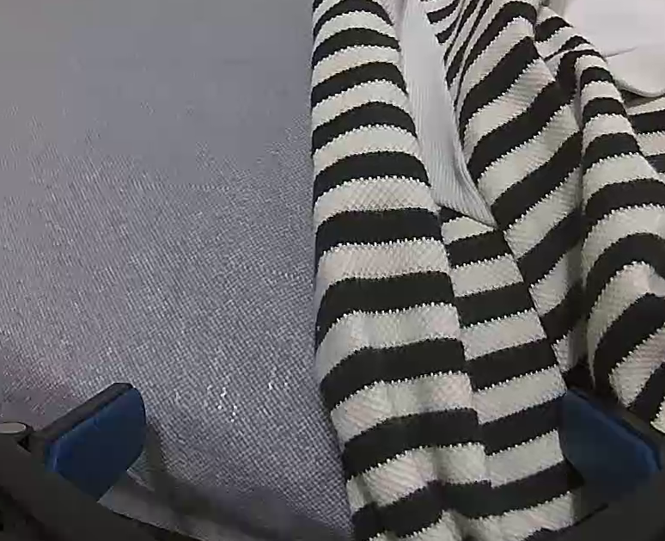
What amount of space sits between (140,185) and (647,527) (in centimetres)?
18.8

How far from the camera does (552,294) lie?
15.3cm

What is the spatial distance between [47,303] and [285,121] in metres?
0.102

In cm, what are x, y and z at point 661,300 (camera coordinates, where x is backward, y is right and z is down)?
(-12.8, 7.2, 0.7)

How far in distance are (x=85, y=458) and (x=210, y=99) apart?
0.154 m

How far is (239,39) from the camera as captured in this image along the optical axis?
246 millimetres

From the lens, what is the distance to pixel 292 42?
9.55 inches

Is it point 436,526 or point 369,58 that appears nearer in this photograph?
point 436,526

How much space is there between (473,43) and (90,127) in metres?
0.143

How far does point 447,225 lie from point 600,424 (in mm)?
69

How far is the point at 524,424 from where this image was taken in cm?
14.0

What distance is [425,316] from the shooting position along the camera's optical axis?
14.5cm

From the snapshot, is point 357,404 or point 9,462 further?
point 357,404

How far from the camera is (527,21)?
0.180m

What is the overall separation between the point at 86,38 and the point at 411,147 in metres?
0.175

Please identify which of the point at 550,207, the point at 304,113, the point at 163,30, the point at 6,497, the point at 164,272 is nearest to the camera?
the point at 6,497

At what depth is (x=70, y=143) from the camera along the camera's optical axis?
0.737 ft

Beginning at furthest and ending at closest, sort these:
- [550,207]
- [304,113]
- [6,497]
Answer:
[304,113] → [550,207] → [6,497]

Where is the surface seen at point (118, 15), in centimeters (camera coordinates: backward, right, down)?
(-26.2, -9.8, -11.3)

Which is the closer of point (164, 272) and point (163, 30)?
point (164, 272)

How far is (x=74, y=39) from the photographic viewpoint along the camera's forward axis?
0.842 ft

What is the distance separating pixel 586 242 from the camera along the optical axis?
0.473 ft

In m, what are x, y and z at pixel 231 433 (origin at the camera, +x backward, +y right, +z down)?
(-0.168, -0.027, 0.044)
